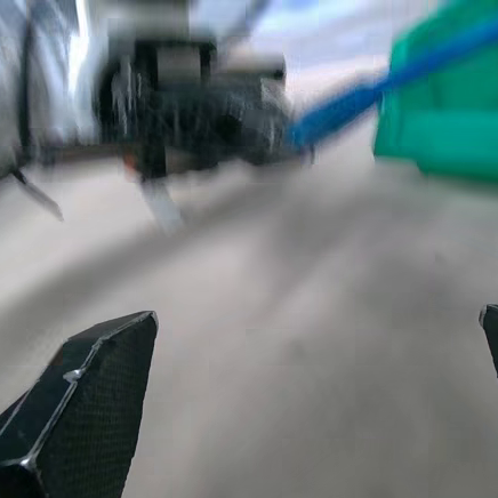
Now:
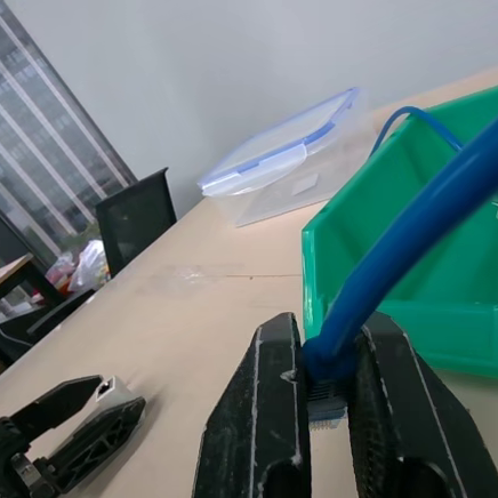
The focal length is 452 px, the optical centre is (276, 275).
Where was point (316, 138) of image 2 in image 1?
out of view
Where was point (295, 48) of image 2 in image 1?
out of view
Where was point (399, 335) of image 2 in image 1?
on the gripper
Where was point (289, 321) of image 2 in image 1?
on the gripper
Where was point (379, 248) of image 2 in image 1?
on the gripper
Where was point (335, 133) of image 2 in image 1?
out of view
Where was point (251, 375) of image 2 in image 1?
on the gripper
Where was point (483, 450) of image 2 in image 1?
on the gripper
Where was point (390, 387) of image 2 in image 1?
on the gripper
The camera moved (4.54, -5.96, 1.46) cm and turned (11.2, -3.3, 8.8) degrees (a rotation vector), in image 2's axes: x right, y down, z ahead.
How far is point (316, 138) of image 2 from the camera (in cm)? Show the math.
In image 1: out of view, so can't triangulate
Depth ≈ 41.7 cm
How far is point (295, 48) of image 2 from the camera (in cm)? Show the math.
In image 1: out of view, so can't triangulate
Depth ≈ 81.2 cm
